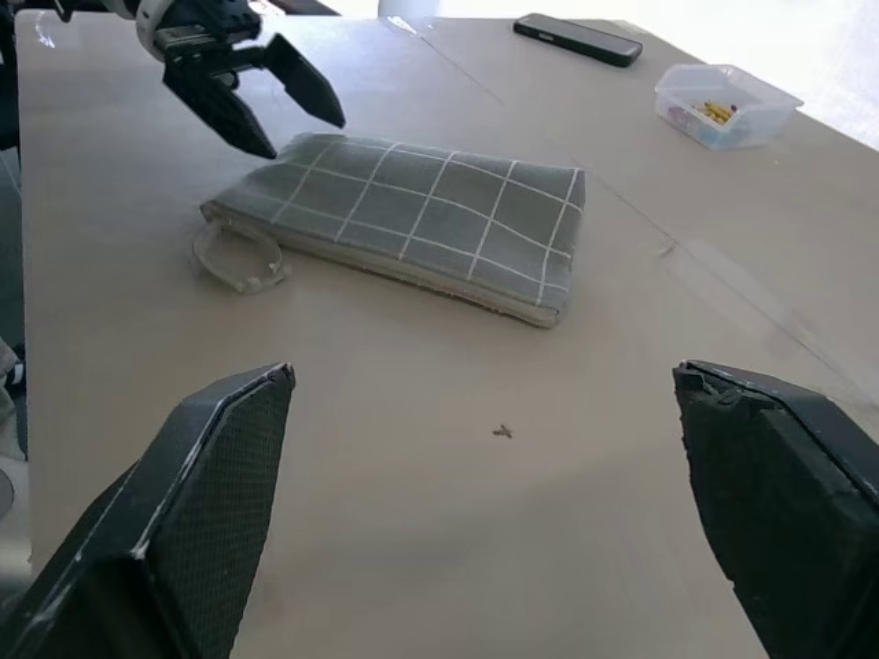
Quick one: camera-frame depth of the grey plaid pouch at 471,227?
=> 33.3 cm.
